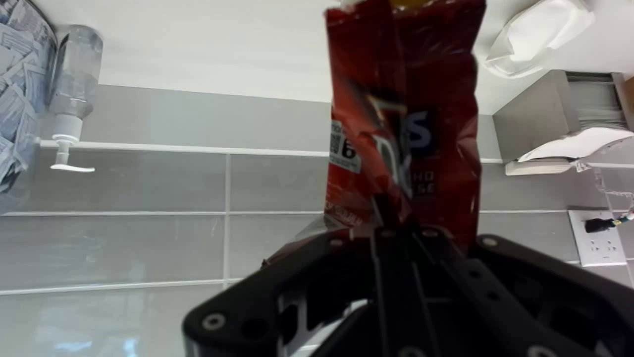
pixel column 597, row 57 distance from the bag @ column 446, row 164 = 0.615 metres.
camera-to-pixel column 375, row 220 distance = 0.146 metres.
lens-to-bag @ column 446, row 164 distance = 0.136 metres.
measured depth of pixel column 343, row 324 = 0.088 metres.
pixel column 516, row 38 depth estimate = 0.489 metres.
